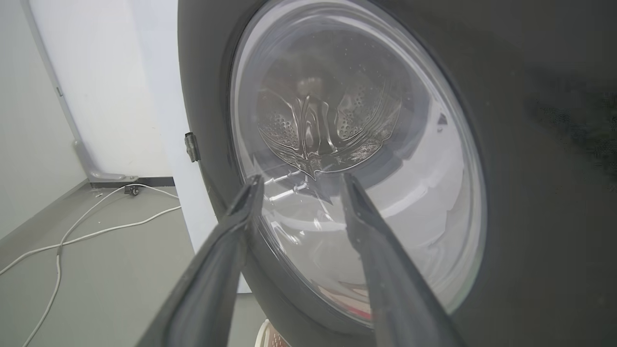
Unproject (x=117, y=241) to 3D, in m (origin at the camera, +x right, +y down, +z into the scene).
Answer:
(-0.670, 0.262, 0.818)

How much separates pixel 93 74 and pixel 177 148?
0.82 m

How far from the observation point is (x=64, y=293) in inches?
24.88

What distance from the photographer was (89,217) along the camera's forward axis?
3.049 feet

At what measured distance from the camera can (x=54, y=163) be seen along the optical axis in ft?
2.93

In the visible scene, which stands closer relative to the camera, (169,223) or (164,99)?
(164,99)

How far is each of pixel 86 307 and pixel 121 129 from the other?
0.69 metres

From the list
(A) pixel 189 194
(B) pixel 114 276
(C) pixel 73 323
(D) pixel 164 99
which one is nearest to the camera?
(D) pixel 164 99

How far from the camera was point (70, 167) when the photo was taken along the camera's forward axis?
973 millimetres

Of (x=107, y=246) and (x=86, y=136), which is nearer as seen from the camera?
(x=107, y=246)

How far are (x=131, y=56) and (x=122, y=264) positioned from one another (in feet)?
2.41

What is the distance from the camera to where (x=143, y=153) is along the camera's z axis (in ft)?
3.43

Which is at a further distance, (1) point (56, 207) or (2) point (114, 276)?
(1) point (56, 207)

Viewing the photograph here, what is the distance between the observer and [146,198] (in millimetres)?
1044

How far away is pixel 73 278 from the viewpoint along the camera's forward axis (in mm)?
680

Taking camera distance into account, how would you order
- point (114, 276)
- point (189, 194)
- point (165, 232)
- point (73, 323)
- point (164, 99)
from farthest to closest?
1. point (165, 232)
2. point (114, 276)
3. point (73, 323)
4. point (189, 194)
5. point (164, 99)

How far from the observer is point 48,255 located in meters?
0.75

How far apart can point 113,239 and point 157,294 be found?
0.35m

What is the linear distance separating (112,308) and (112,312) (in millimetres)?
13

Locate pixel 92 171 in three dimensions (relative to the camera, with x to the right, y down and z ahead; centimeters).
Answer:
(-97.8, 1.7, 105.1)

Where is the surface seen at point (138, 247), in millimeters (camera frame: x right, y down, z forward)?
(-573, 276, 793)

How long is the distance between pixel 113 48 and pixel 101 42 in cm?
4.3

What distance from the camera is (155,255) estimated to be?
765 millimetres
